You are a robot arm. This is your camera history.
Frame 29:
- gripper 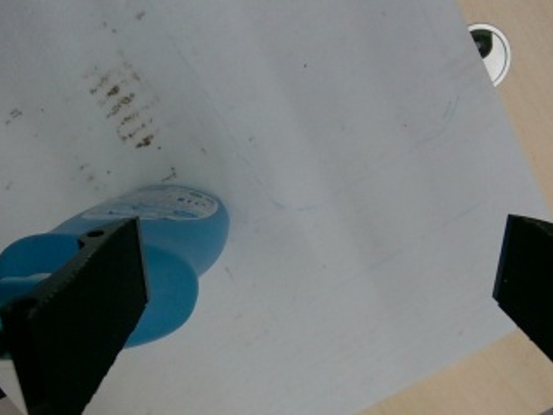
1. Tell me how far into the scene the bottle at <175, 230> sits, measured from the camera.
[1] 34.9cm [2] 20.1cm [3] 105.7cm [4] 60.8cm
[2] 20.1cm
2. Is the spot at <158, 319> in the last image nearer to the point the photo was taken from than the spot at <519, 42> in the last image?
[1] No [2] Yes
[2] Yes
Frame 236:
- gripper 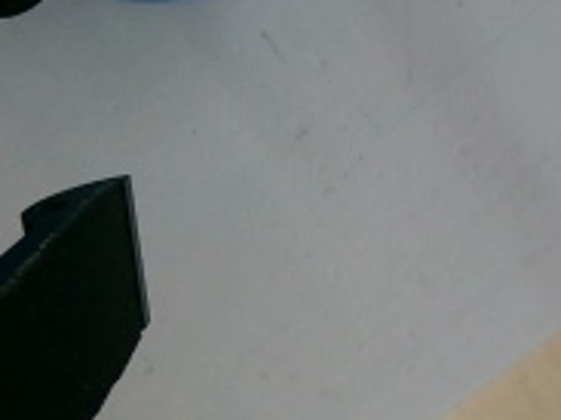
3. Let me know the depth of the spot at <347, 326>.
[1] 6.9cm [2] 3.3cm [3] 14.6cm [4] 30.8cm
[4] 30.8cm
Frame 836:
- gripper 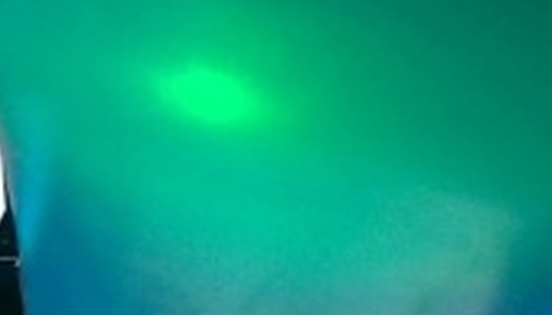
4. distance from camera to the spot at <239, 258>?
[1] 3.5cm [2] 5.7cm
[2] 5.7cm
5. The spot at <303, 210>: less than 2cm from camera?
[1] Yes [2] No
[2] No
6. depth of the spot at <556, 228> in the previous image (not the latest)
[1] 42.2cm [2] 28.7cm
[2] 28.7cm
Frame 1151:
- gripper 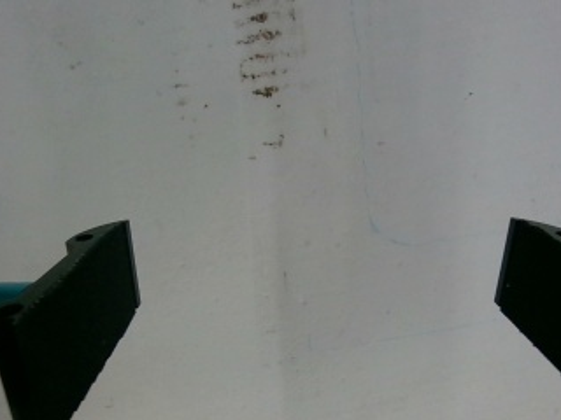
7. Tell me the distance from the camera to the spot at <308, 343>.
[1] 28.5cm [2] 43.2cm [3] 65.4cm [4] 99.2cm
[1] 28.5cm
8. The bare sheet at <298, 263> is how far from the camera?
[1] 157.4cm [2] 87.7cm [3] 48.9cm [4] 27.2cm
[4] 27.2cm
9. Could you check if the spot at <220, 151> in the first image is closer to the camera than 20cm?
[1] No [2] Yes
[1] No
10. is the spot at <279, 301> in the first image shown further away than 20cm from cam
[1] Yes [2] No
[1] Yes
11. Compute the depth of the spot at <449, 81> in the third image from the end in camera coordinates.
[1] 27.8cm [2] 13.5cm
[1] 27.8cm
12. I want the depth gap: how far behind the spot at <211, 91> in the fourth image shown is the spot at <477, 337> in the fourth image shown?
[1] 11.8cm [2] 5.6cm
[2] 5.6cm
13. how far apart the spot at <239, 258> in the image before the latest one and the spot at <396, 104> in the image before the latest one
1.7cm
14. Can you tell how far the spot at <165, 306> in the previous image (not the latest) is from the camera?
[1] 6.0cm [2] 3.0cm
[1] 6.0cm
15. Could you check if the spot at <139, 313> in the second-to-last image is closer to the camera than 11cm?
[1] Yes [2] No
[1] Yes
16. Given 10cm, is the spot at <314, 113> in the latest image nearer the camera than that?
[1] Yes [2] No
[2] No
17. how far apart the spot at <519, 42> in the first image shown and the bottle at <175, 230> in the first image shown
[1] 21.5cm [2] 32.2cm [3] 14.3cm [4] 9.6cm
[2] 32.2cm
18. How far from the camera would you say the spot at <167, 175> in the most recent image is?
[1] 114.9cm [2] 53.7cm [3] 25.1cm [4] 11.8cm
[3] 25.1cm
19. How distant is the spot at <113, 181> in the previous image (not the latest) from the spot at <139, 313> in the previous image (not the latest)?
1.3cm
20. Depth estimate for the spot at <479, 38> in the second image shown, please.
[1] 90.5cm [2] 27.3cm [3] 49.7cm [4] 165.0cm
[2] 27.3cm
